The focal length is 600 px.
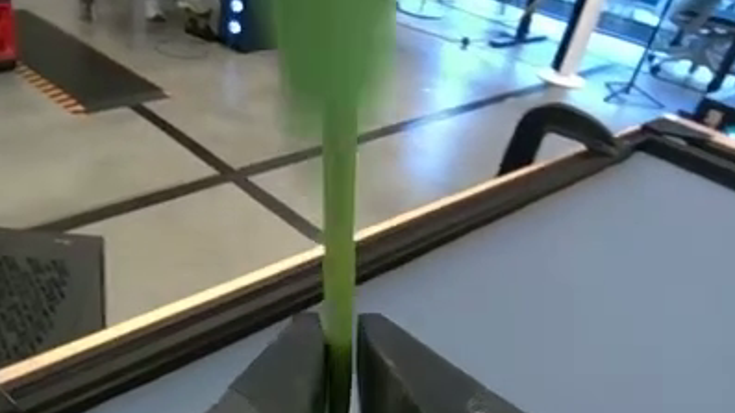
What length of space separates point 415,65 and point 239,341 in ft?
11.551

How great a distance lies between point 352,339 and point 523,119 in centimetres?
60.5

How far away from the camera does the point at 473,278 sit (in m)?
0.430

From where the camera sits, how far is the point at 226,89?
2.840 metres

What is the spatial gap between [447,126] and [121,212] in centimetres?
168.3

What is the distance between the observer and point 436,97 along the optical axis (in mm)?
3318

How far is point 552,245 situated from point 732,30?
14.224 ft

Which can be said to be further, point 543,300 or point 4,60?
point 4,60

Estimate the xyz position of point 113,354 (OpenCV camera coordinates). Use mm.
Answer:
(-126, 74, 282)

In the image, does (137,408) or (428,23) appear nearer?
(137,408)

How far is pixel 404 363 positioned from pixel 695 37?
4804 millimetres

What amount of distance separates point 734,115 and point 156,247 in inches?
84.31

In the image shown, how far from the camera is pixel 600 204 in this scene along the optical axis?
0.578m

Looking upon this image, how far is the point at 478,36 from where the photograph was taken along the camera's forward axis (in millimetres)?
4495

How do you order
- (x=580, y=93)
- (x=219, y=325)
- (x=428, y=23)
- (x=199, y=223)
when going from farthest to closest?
(x=428, y=23) → (x=580, y=93) → (x=199, y=223) → (x=219, y=325)

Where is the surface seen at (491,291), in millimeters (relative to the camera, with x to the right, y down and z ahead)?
(83, 59, 422)

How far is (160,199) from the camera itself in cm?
191.6

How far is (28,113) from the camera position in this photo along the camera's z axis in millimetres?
2232

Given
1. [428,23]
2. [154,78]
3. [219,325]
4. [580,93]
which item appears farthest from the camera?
[428,23]

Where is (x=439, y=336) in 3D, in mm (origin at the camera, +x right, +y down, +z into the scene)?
(43, 79, 371)

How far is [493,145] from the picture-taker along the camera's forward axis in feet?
9.477

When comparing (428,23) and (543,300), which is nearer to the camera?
(543,300)

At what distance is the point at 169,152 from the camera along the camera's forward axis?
7.226 ft
